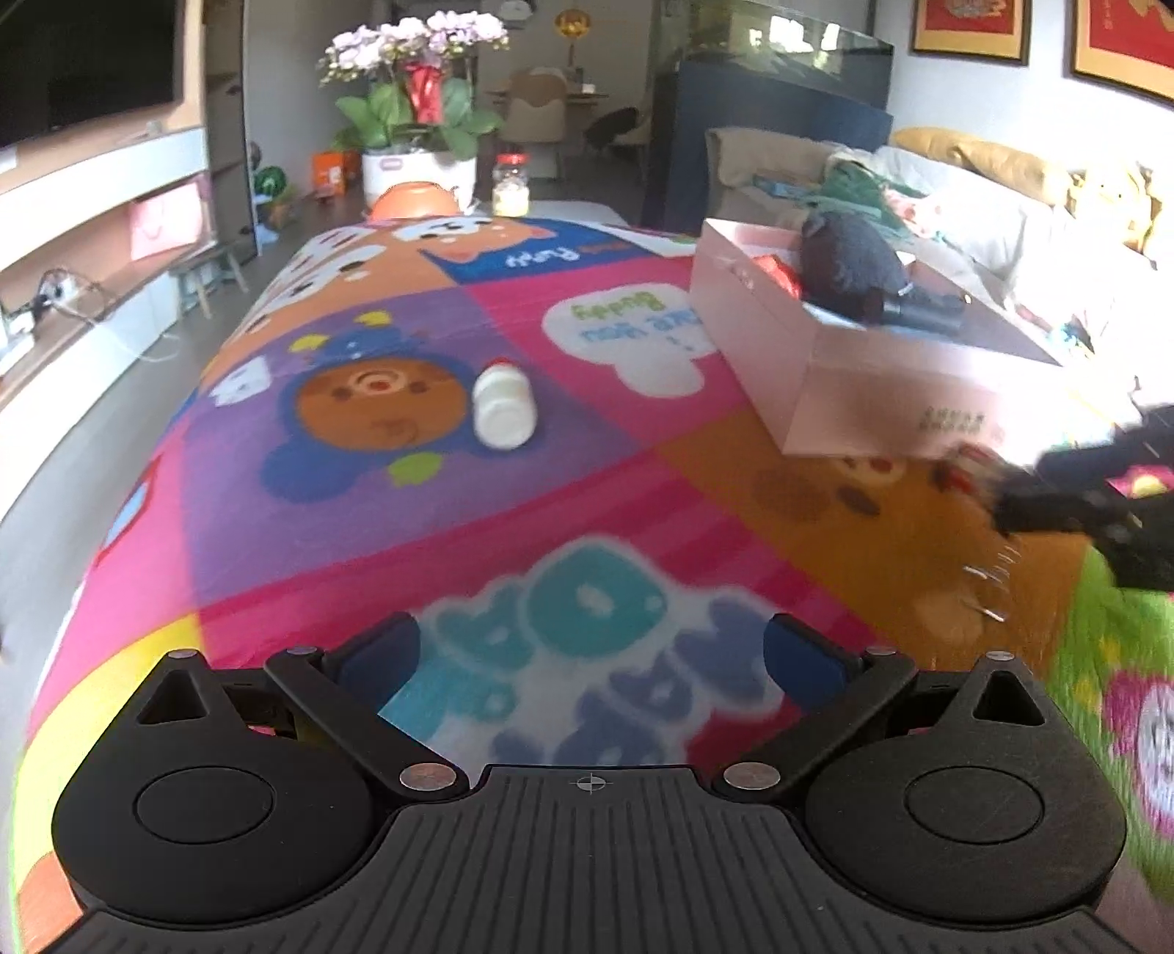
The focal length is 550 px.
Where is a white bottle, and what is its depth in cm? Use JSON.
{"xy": [503, 406], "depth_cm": 22.7}
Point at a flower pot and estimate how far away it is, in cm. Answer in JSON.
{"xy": [418, 165], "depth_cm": 94.0}
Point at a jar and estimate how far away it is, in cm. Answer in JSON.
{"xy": [511, 185], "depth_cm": 107.1}
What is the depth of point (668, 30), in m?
1.913
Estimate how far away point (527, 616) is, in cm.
17.3
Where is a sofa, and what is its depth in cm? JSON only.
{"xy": [1010, 197], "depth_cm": 107.4}
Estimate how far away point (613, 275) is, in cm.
40.6
